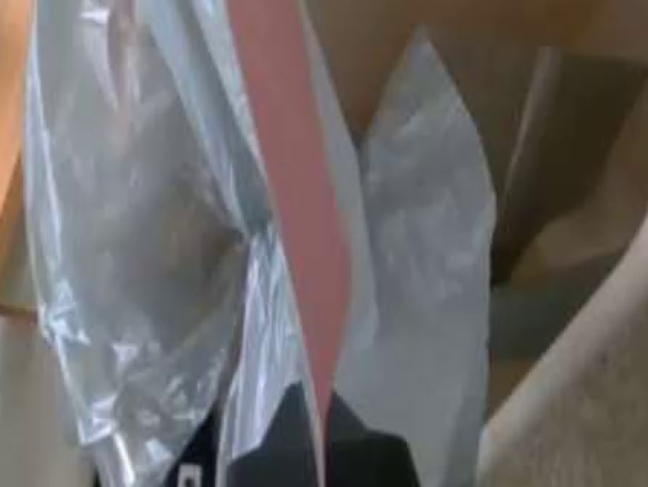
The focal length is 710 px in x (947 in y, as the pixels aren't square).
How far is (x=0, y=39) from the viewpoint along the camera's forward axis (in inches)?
21.83

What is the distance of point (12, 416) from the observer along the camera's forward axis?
1.908 feet

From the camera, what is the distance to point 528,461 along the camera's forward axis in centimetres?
61.6

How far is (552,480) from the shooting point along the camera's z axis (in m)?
0.591

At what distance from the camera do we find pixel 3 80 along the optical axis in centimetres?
51.5

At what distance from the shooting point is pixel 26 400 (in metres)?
0.594

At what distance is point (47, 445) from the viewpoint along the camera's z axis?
58.5 centimetres

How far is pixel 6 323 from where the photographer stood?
23.90 inches

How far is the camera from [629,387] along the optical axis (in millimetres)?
544
